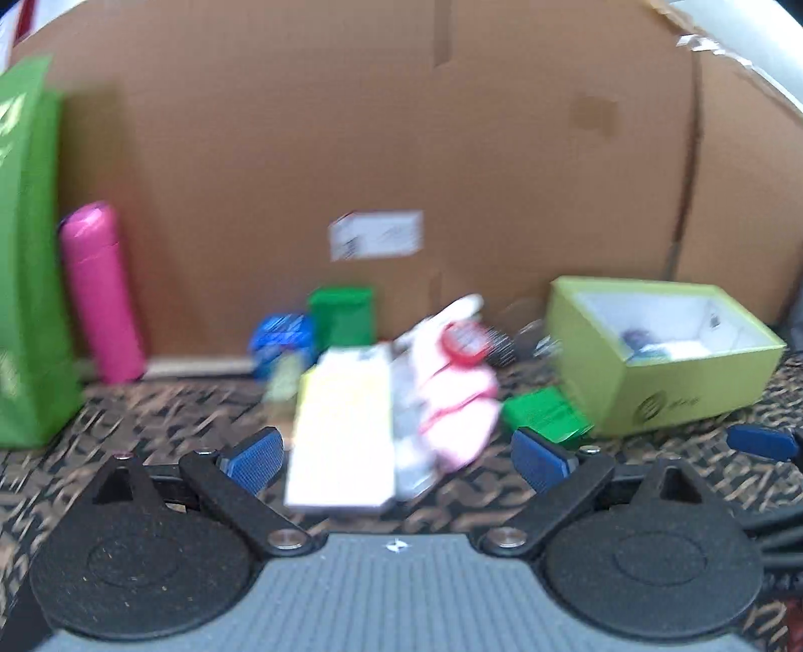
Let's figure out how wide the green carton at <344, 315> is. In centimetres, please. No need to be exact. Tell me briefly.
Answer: The green carton at <344, 315> measures 6 cm across.
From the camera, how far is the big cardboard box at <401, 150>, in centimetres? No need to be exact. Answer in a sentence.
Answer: The big cardboard box at <401, 150> appears at a camera distance of 31 cm.
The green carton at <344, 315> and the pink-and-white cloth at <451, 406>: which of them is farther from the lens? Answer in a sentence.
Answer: Between the green carton at <344, 315> and the pink-and-white cloth at <451, 406>, the one lying at greater depth is the green carton.
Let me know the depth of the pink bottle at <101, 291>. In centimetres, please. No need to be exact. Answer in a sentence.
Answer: From the lens, the pink bottle at <101, 291> is about 28 cm away.
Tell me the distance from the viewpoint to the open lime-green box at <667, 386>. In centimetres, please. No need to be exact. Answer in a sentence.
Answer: Looking through the camera, the open lime-green box at <667, 386> is about 25 cm away.
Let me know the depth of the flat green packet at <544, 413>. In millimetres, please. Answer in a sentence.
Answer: From where the picture was taken, the flat green packet at <544, 413> is about 297 mm away.
